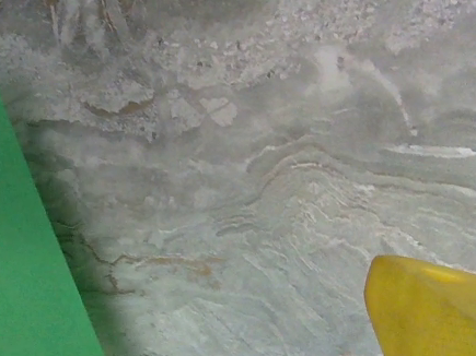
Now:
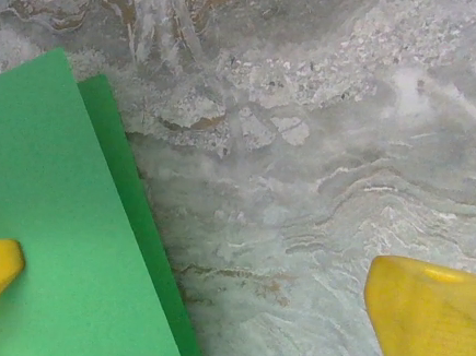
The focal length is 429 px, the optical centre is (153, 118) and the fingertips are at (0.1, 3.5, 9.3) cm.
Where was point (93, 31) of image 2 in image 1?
[14, 14]
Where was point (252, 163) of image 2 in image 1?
[181, 146]
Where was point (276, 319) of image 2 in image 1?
[208, 303]
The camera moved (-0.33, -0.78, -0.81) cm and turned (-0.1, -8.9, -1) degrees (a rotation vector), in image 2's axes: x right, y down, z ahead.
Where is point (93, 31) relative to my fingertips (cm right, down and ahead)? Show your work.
Same point in image 1: (14, 14)
Lens distortion: small
Corrected for the turn = (14, 14) rotated by (0.1, 8.9, 1) degrees = (86, 15)
Parallax in y = 15 - 31 = -16 px
Pixels from centre = 15 - 118 = -103 px
Depth = (focal length * move down - pixels from centre * move ahead) / parallax = (429 * (-0.78) - (-103) * (-0.81)) / (-16) = (-334.62 - 83.43) / (-16) = -418.05 / (-16) = 26.1 cm
Right of the camera = (x - centre x) * depth / focal length = (93 - 153) * 26.1 / 429 = -3.7 cm
Down from the camera = (y - centre y) * depth / focal length = (31 - 118) * 26.1 / 429 = -5.3 cm
From the fingertips = (right, down, depth) - fingertips = (-3.7, -5.3, 26.1) - (0.1, 3.5, 9.3) = (-3.8, -8.8, 16.8) cm
Between the fingers? no
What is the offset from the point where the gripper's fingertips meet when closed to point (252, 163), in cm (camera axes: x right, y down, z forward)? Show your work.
Same point in image 1: (181, 146)
Lens distortion: small
Corrected for the turn = (181, 146) rotated by (0.1, 8.9, 1) degrees = (249, 147)
Parallax in y = 147 - 163 = -16 px
Pixels from centre = 147 - 118 = 29 px
Depth = (focal length * move down - pixels from centre * move ahead) / parallax = (429 * (-0.78) - 29 * (-0.81)) / (-16) = (-334.62 - (-23.49)) / (-16) = -311.13 / (-16) = 19.4 cm
Right of the camera = (x - centre x) * depth / focal length = (252 - 153) * 19.4 / 429 = 4.5 cm
Down from the camera = (y - centre y) * depth / focal length = (163 - 118) * 19.4 / 429 = 2.0 cm
From the fingertips = (right, down, depth) - fingertips = (4.5, 2.0, 19.4) - (0.1, 3.5, 9.3) = (4.4, -1.5, 10.1) cm
Between the fingers? no
